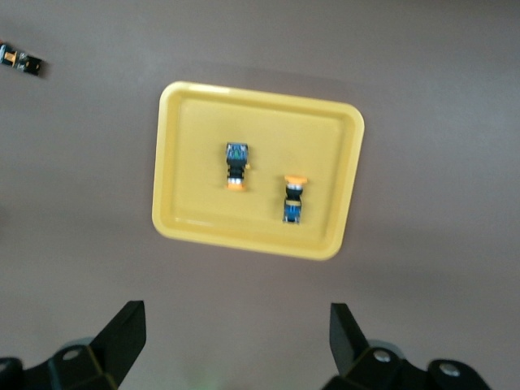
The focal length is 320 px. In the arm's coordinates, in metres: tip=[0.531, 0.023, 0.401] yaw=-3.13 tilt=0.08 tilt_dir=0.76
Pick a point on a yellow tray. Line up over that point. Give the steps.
Yellow tray: pixel (309, 138)
Going straight down, the gripper lands at: (267, 190)
Offset right in the image ≈ 0.073 m
Offset up in the image ≈ 0.090 m
Image right, in the arm's axes = (cos(yaw), sin(yaw)) = (cos(-3.13), sin(-3.13)) = (-1.000, -0.012)
Image up, in the arm's axes = (-sin(yaw), cos(yaw)) = (0.012, -1.000)
Move = offset right · image right + offset up · image up = 0.073 · (-1.000, -0.012) + 0.090 · (0.012, -1.000) = (-0.072, -0.091) m
Goal = tip + move = (0.531, 0.023) + (-0.072, -0.091) = (0.459, -0.068) m
Length of the move = √((-0.072)² + (-0.091)²) = 0.116 m
Lined up already (within 0.02 m)? 0.116 ≥ 0.02, so no
